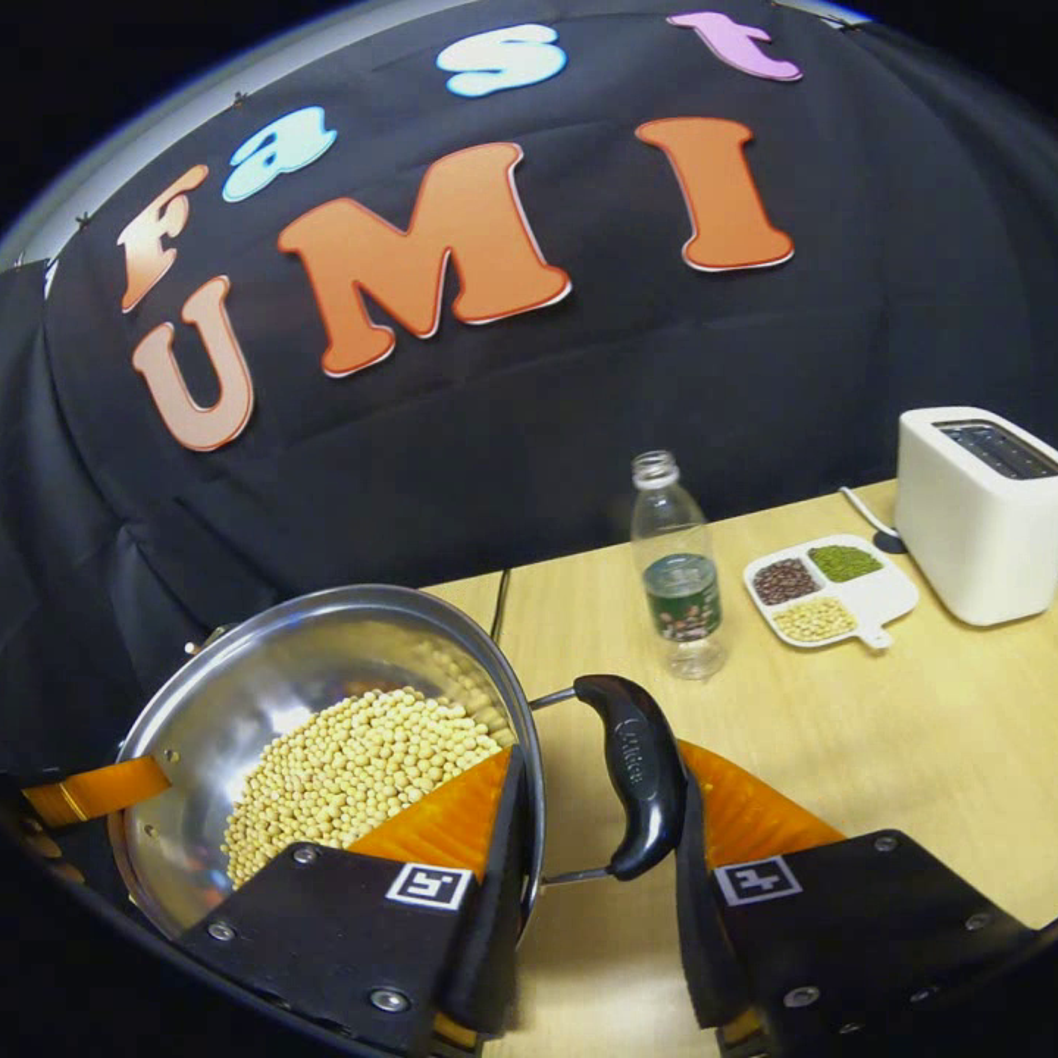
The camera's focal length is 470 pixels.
Where the bottle at (672, 548) currently is, that's where the white toaster at (966, 523) should go; what's the move in the camera's left/right, up/down and forward/back directions?
Answer:
26.4 cm to the left, then 2.4 cm down, then 4.4 cm forward
Does the bottle span less than 9 cm in width?
Answer:
yes
